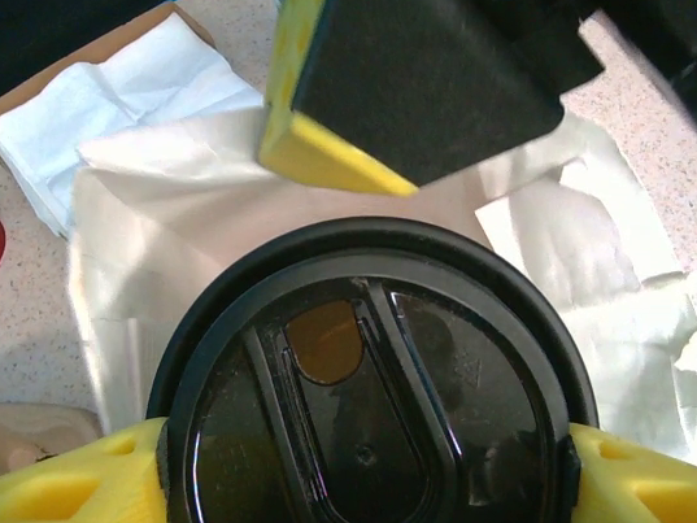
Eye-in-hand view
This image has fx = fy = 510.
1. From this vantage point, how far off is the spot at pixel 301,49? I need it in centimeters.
9.7 cm
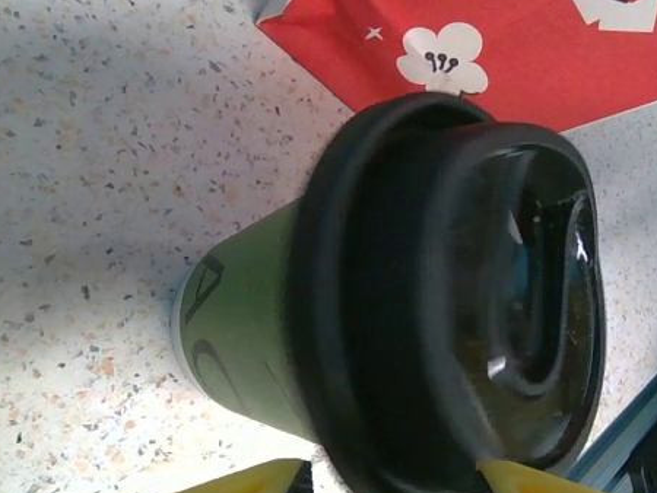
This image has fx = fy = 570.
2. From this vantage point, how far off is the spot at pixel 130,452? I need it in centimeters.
18.4 cm
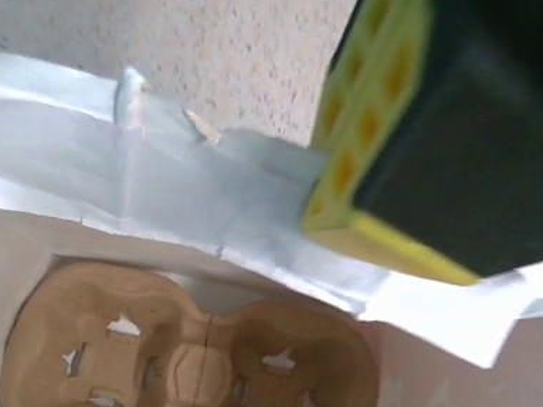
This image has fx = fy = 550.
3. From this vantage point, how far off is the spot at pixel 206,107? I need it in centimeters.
43.2 cm
